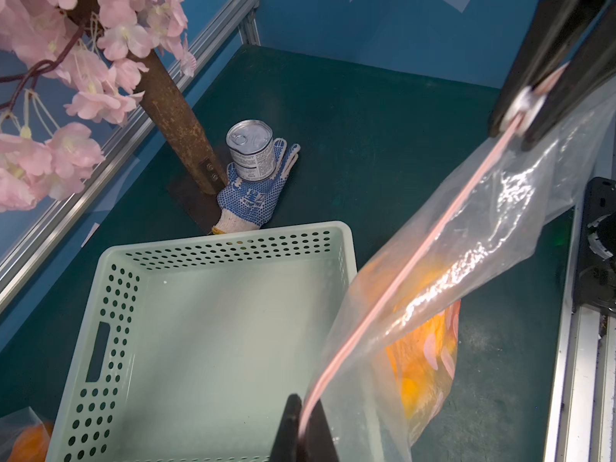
the point at 140,395 depth (from camera): 32 cm
the point at 471,418 depth (from camera): 29 cm
the point at 515,409 depth (from camera): 30 cm
the point at 44,154 depth (from camera): 16 cm
the point at 100,59 depth (from camera): 21 cm
the point at 332,87 depth (from camera): 56 cm
the point at 280,377 depth: 32 cm
